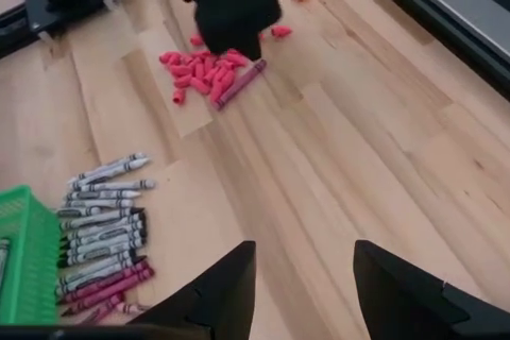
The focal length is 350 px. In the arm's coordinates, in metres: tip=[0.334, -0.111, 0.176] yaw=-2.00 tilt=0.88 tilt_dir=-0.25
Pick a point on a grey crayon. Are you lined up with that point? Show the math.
Grey crayon: at (3, 248)
Where the gripper would land if lowered straight down: (339, 329)
Gap right in the picture: about -0.331 m
Gap up in the picture: about 0.084 m
Picture right, in the arm's axes = (cos(yaw), sin(yaw)) = (cos(-2.00), sin(-2.00)) = (-0.416, -0.909)
Picture up, in the arm's axes = (-sin(yaw), cos(yaw)) = (0.909, -0.416)
Move = gap right * picture right + gap up * picture up = -0.331 * (-0.416, -0.909) + 0.084 * (0.909, -0.416) = (0.214, 0.266) m
Goal = tip + move = (0.334, -0.111) + (0.214, 0.266) = (0.548, 0.155) m
Length of the move = sqrt(0.214^2 + 0.266^2) = 0.341 m
Lined up (within 0.02 m)? 0.341 >= 0.02, so no
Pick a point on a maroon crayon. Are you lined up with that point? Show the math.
Maroon crayon: at (90, 301)
Where the gripper would land if lowered straight down: (339, 329)
Gap right in the picture: about -0.219 m
Gap up in the picture: about 0.029 m
Picture right, in the arm's axes = (cos(yaw), sin(yaw)) = (cos(-2.00), sin(-2.00)) = (-0.416, -0.909)
Picture up, in the arm's axes = (-sin(yaw), cos(yaw)) = (0.909, -0.416)
Move = gap right * picture right + gap up * picture up = -0.219 * (-0.416, -0.909) + 0.029 * (0.909, -0.416) = (0.117, 0.187) m
Goal = tip + move = (0.334, -0.111) + (0.117, 0.187) = (0.451, 0.076) m
Length of the move = sqrt(0.117^2 + 0.187^2) = 0.221 m
Lined up (within 0.02 m)? 0.221 >= 0.02, so no
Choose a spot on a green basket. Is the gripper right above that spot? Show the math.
Green basket: at (7, 216)
Where the gripper would land if lowered straight down: (339, 329)
Gap right in the picture: about -0.311 m
Gap up in the picture: about 0.107 m
Picture right, in the arm's axes = (cos(yaw), sin(yaw)) = (cos(-2.00), sin(-2.00)) = (-0.416, -0.909)
Picture up, in the arm's axes = (-sin(yaw), cos(yaw)) = (0.909, -0.416)
Move = gap right * picture right + gap up * picture up = -0.311 * (-0.416, -0.909) + 0.107 * (0.909, -0.416) = (0.227, 0.238) m
Goal = tip + move = (0.334, -0.111) + (0.227, 0.238) = (0.561, 0.127) m
Length of the move = sqrt(0.227^2 + 0.238^2) = 0.329 m
Lined up (within 0.02 m)? 0.329 >= 0.02, so no
